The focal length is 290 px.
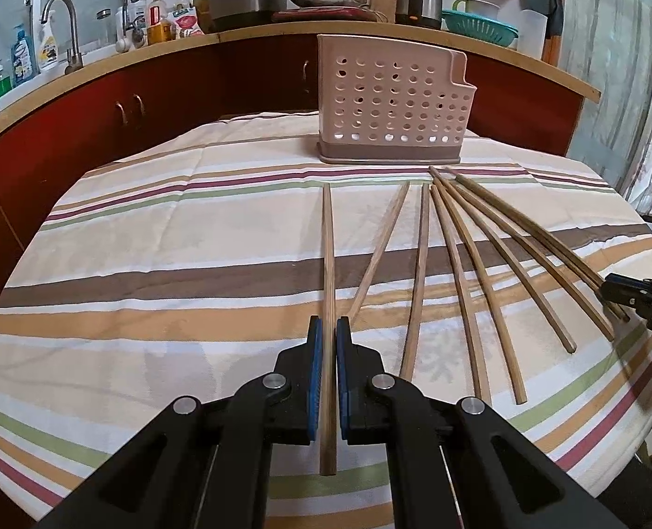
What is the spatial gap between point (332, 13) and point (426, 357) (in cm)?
92.6

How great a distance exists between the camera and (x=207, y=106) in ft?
2.517

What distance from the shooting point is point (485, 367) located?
14.1cm

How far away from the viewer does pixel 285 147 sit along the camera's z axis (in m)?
0.339

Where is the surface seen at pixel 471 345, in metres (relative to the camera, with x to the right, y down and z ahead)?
(0.087, 0.049, 0.152)

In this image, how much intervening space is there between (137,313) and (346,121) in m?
0.262

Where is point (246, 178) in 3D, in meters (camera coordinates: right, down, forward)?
(-0.083, -0.090, 0.284)

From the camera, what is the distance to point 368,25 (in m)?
0.521

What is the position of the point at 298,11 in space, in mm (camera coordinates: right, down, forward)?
(-91, -786, 631)

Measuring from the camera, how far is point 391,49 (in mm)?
214

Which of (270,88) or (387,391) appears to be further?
(270,88)

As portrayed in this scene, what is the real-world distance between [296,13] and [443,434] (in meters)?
1.010

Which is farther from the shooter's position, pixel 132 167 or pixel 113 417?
pixel 132 167

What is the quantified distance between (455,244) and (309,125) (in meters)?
0.322

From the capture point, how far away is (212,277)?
0.623 ft

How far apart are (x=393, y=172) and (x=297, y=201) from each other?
0.118m

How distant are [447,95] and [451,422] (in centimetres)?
31.5

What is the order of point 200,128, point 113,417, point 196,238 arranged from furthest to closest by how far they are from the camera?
point 200,128 > point 196,238 > point 113,417

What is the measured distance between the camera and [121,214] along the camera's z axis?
24.5cm

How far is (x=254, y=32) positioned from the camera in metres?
0.621

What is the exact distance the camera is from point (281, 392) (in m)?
0.072

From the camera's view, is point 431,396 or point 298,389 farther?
point 431,396

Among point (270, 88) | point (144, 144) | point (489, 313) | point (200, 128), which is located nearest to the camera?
point (489, 313)
